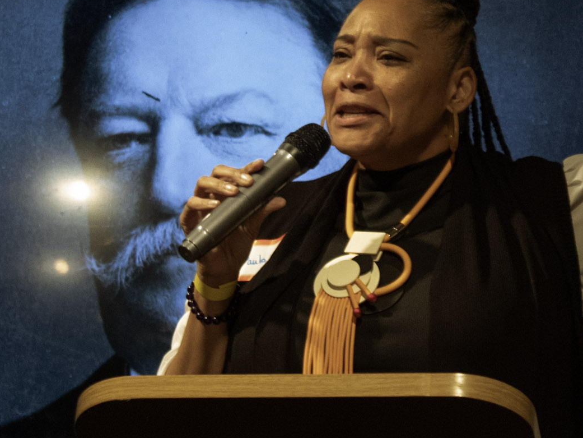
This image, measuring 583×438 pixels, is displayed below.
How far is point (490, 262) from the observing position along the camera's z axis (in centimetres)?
151

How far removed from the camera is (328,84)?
1.56 metres

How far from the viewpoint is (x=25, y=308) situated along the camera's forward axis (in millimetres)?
2543

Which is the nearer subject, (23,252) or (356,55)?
(356,55)

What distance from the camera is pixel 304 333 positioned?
4.98ft

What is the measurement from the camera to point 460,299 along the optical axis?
146cm

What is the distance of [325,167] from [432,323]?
1100mm

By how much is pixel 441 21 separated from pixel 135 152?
3.62 ft

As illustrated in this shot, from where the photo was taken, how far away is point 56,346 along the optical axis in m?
2.53

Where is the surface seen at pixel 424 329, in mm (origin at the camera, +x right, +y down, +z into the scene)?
(168, 140, 1457)

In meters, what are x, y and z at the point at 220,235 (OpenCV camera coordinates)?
(-0.08, 0.02, 1.37)

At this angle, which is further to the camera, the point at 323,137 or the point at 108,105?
the point at 108,105

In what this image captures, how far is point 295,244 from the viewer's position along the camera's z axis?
64.6 inches

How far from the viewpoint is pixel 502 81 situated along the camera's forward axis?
7.95ft

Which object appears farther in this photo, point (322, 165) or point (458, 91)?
point (322, 165)

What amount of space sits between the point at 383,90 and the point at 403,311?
299mm

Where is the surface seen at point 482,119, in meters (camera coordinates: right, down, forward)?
(0.33, -0.17, 1.97)

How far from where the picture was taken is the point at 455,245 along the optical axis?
1527 millimetres

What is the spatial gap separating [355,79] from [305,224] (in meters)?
0.24

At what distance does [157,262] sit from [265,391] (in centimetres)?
165

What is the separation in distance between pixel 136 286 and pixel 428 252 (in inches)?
43.4
